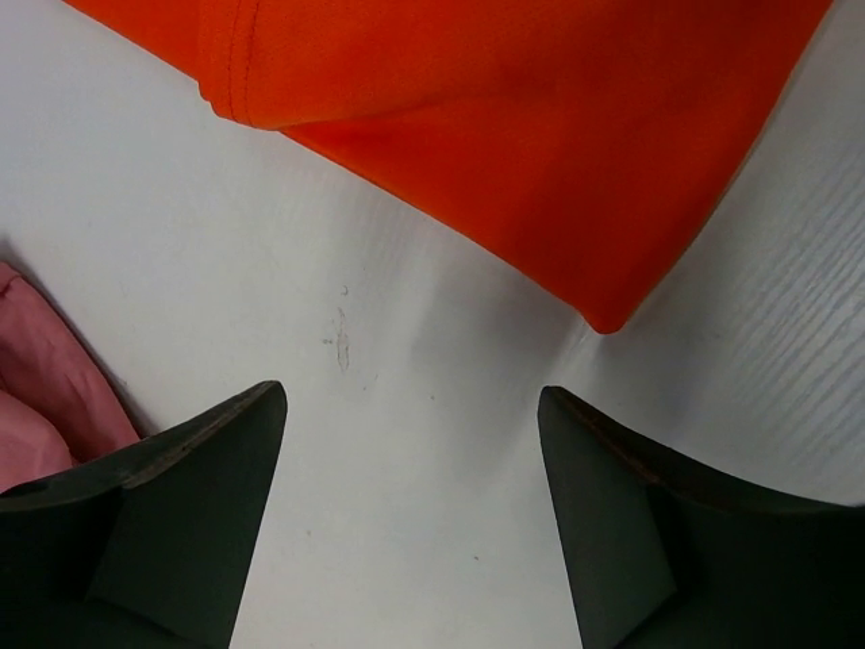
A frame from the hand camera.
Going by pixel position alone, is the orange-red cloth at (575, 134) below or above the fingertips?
The orange-red cloth at (575, 134) appears above the fingertips in the picture.

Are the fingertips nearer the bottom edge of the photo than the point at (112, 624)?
No.

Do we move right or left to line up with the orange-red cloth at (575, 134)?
For the orange-red cloth at (575, 134), it's right.

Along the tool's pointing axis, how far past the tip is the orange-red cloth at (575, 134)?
Roughly 2.4 in ahead of the tips.

